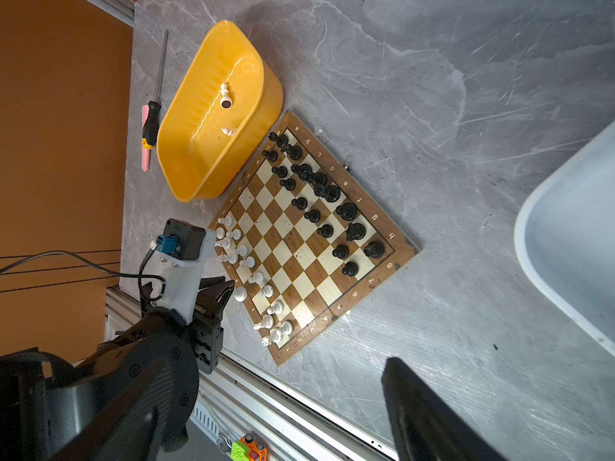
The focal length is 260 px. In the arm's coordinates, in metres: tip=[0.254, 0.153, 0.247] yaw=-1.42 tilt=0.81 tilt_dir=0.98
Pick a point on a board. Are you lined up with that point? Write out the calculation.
Board: at (296, 263)
Spot straight below the gripper: (405, 280)
Offset right in the picture ≈ -0.130 m
Offset up in the picture ≈ 0.012 m
Picture right, in the arm's axes = (cos(yaw), sin(yaw)) = (cos(-1.42), sin(-1.42)) = (0.150, -0.989)
Picture up, in the arm's axes = (-sin(yaw), cos(yaw)) = (0.989, 0.150)
Move = offset right × picture right + offset up × picture up = -0.130 × (0.150, -0.989) + 0.012 × (0.989, 0.150) = (-0.008, 0.130) m
Target = tip + move = (0.254, 0.153) + (-0.008, 0.130) = (0.246, 0.283) m
Length of the move = √((-0.008)² + 0.130²) = 0.130 m
Lined up (within 0.02 m)? 0.130 ≥ 0.02, so no
